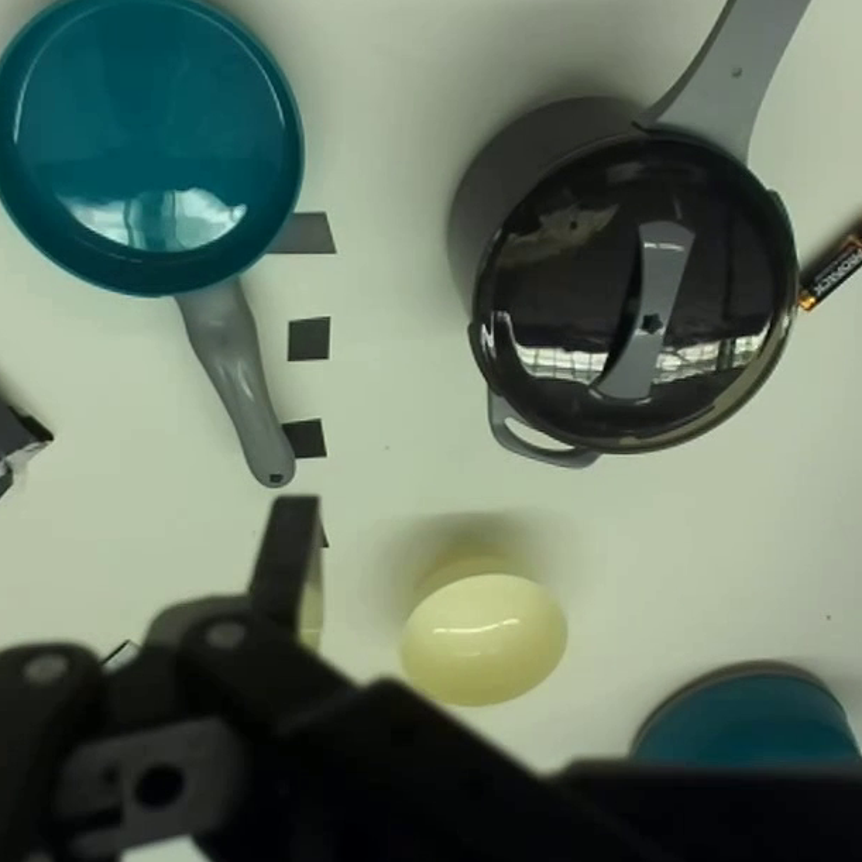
Give an estimate of the distance between the shallow teal pan at (143, 129) and the dark glossy lid at (638, 277). (in cm) Number only.
19.4
Quick one: is the dark glossy lid at (638, 277) under 5 centimetres wide? Return a boolean.
False
